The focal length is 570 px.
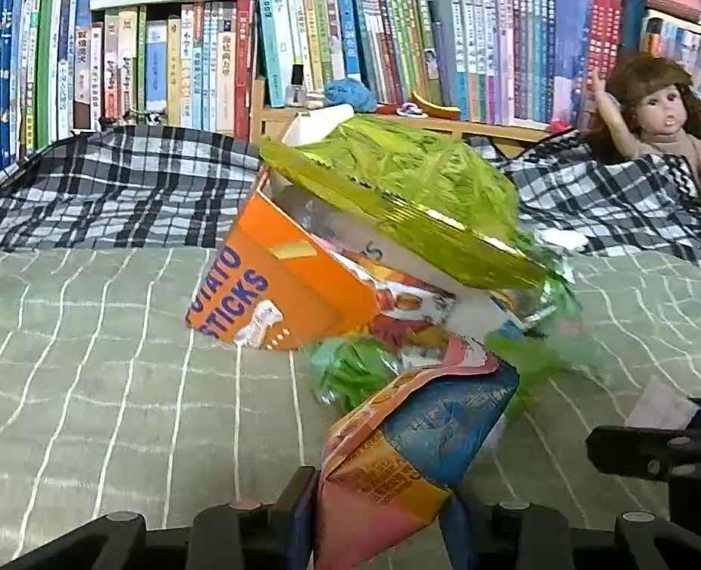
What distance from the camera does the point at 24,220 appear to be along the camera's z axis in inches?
20.00

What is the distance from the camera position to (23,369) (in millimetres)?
280

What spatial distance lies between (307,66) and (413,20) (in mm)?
156

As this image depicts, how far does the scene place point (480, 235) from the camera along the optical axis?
9.96 inches

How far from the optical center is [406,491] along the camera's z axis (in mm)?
122

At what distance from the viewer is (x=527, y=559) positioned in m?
0.075

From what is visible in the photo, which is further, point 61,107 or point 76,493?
point 61,107

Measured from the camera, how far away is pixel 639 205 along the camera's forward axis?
62.8cm

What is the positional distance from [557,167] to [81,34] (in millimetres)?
625

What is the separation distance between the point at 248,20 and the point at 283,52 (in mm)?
74

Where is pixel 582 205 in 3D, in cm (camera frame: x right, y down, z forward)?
(28.2, -10.2, 65.3)

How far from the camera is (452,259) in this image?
260mm

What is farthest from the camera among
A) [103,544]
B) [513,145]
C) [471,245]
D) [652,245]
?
[513,145]

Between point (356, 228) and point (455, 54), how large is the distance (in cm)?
50.5

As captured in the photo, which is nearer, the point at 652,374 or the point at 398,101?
the point at 652,374

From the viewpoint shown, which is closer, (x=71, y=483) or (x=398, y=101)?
(x=71, y=483)

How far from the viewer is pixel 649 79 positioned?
0.592 meters

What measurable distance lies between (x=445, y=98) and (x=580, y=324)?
455 millimetres

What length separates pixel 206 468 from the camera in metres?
0.229

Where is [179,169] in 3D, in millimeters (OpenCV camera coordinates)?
(-205, -141, 652)

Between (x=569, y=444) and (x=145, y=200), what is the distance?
515mm

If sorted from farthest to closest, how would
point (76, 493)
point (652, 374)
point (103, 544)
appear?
point (652, 374), point (76, 493), point (103, 544)

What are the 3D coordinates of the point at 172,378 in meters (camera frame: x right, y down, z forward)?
(-0.095, 0.048, 0.287)
